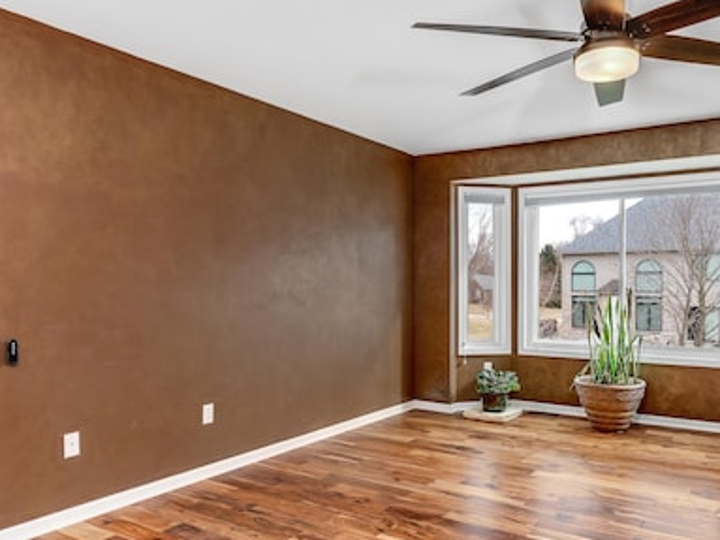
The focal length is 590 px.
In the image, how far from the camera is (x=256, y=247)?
4.07m

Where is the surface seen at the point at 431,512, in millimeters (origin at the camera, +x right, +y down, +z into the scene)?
(372, 1245, 2962)

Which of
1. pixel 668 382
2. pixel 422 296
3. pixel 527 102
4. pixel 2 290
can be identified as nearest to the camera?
pixel 2 290

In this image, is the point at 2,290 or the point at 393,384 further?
the point at 393,384

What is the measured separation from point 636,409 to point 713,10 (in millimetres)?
3370

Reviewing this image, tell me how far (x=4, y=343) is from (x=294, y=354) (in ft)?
6.06

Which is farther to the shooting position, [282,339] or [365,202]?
[365,202]

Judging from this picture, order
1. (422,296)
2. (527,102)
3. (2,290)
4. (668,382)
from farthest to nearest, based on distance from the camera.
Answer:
1. (422,296)
2. (668,382)
3. (527,102)
4. (2,290)

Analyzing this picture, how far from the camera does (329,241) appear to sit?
4648mm

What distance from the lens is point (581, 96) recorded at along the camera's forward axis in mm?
3724

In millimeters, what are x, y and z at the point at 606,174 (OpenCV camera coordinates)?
(2128, -825, 4901)

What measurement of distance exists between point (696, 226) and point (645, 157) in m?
0.84

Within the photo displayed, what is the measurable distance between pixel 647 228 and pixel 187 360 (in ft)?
12.6

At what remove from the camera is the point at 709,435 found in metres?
4.25

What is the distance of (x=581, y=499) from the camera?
303 cm

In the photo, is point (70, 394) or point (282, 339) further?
point (282, 339)

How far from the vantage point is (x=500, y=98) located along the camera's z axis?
3847mm

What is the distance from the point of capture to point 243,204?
3993mm

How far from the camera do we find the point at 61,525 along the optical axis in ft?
9.85

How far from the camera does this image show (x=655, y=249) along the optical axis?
4855 millimetres

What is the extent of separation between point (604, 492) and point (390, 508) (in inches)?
47.8

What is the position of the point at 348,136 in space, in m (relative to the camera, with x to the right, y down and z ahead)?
(-0.07, -1.07, 4.85)

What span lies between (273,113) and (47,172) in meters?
1.57
